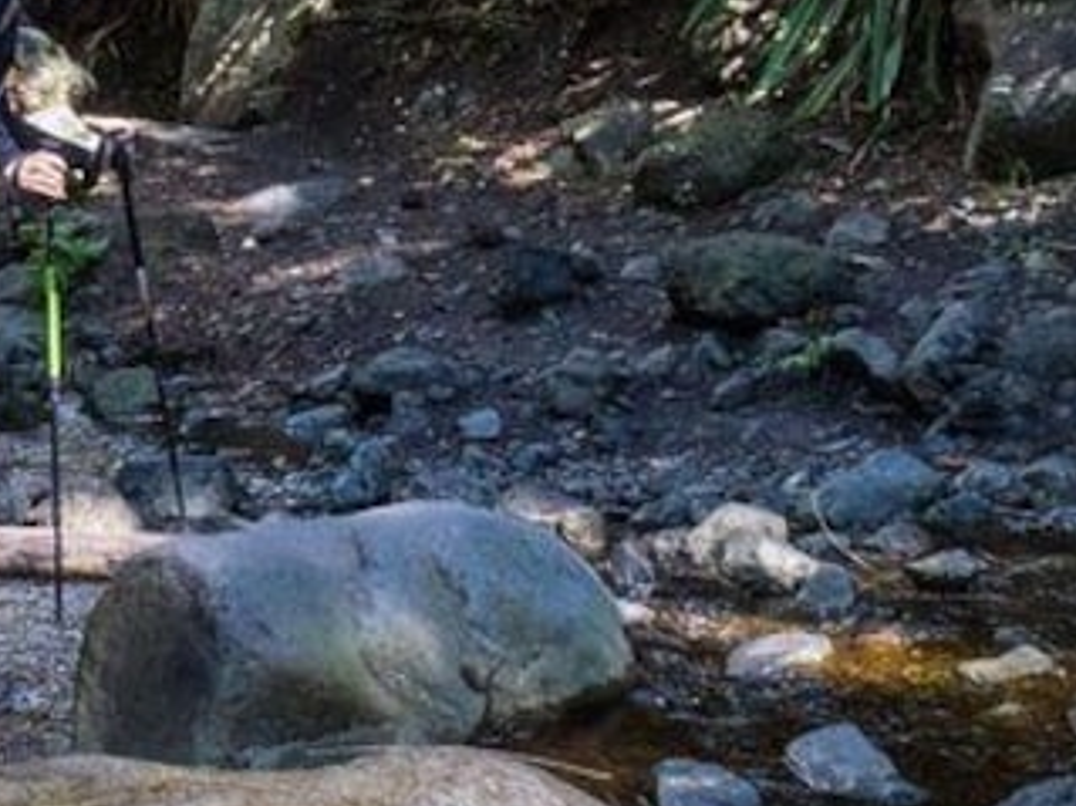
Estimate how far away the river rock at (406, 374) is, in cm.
607.8
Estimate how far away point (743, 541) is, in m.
4.379
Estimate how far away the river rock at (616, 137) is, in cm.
784.0
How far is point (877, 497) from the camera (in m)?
4.652
